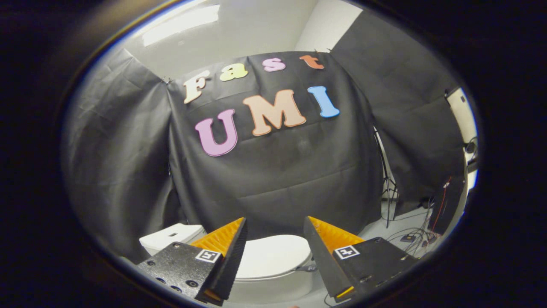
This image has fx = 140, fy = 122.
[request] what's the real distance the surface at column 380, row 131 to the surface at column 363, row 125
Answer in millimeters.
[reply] 154 mm or so.
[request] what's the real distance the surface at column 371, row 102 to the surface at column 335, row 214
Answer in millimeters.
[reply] 900 mm or so.
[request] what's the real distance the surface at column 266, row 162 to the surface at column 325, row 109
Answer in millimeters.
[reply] 535 mm or so.
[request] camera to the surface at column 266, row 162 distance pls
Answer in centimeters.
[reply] Roughly 74.2 cm.
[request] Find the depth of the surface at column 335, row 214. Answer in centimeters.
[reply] It's about 68.9 cm away.
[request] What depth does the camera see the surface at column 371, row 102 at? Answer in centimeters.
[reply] I'd estimate 74.9 cm.
